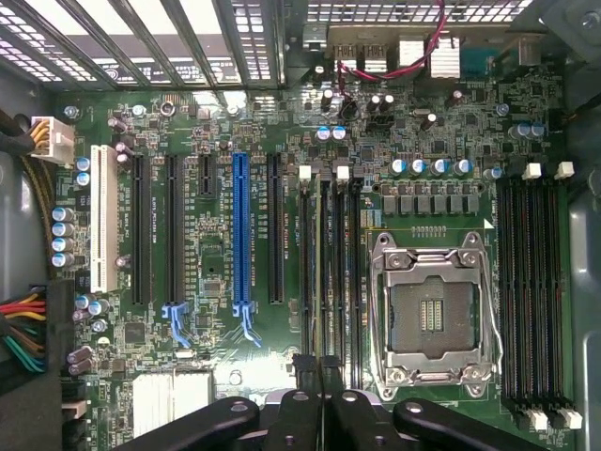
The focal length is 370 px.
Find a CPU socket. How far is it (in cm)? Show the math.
Position in the image: (435, 335)
Edge pixels: (434, 248), (436, 384)
Span in pixels = √((436 − 434)² + (384 − 248)²) = 136 px
Actual span ≈ 8.4 cm
Depth = focal length × actual span ÷ span in pixels = 370 × 8.4 ÷ 136 = 22.9 cm
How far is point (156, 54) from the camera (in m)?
0.193
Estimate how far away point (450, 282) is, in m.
0.232
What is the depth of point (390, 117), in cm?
22.7
